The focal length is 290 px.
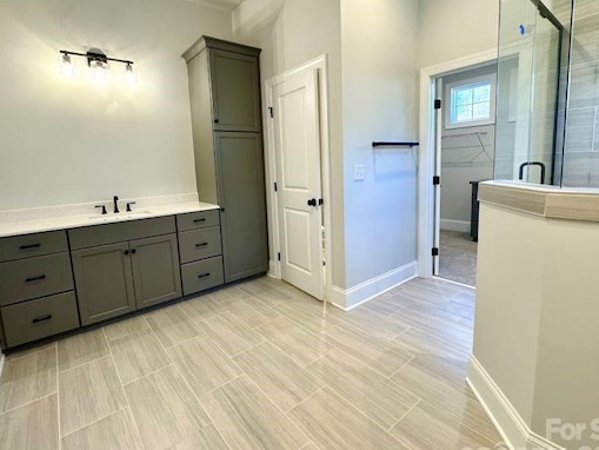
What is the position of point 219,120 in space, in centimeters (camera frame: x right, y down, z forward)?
(-82, -107, 285)

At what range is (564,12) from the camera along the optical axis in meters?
2.01

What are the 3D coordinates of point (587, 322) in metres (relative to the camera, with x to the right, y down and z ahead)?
(1.00, 0.33, 1.08)

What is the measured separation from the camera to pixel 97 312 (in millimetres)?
2401

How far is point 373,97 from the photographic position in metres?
2.55

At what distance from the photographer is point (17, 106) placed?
2.30 meters

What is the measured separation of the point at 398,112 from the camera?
2.79m

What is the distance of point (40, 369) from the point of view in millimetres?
1967

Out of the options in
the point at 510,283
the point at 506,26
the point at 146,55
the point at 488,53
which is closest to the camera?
the point at 510,283

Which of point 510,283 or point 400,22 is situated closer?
point 510,283

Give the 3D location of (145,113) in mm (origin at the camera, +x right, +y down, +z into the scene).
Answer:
(-1622, -1175, 2914)

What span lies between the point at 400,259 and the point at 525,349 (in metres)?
1.83

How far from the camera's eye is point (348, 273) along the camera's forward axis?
2606mm

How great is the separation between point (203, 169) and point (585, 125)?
3.31 metres

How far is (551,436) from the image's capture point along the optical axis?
48.3 inches

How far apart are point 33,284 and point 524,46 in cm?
404

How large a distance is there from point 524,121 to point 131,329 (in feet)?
11.5

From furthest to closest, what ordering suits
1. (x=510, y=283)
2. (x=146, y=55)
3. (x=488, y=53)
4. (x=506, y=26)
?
(x=146, y=55)
(x=488, y=53)
(x=506, y=26)
(x=510, y=283)

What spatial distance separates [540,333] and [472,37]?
8.22 ft

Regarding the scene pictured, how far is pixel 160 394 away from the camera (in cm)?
174

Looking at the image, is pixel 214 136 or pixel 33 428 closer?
pixel 33 428

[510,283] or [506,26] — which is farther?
[506,26]

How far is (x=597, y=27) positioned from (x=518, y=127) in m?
0.79
